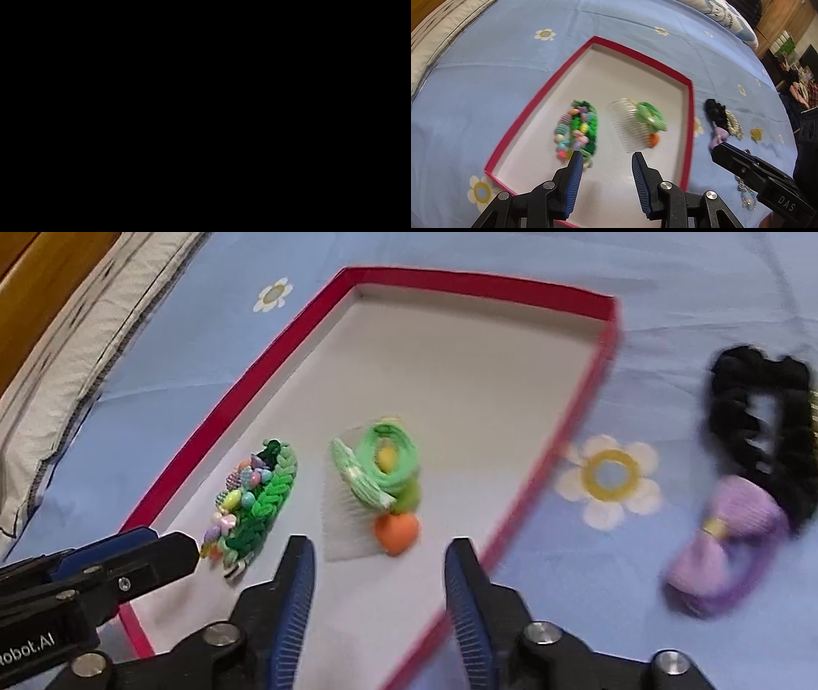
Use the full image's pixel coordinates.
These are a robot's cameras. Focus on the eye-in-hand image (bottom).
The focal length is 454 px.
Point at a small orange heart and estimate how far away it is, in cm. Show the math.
Pixel: (397, 534)
Edge pixels: (375, 536), (419, 533)
Apparent size = √((419 - 375)² + (536 - 533)²) = 44 px
Physical size ≈ 2.0 cm
Depth = focal length × physical size / apparent size = 454 × 2.0 / 44 = 20.6 cm
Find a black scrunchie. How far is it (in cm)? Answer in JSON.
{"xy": [761, 421], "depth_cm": 13.1}
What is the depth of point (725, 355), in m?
0.157
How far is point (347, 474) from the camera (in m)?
0.201
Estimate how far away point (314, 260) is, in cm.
41.4
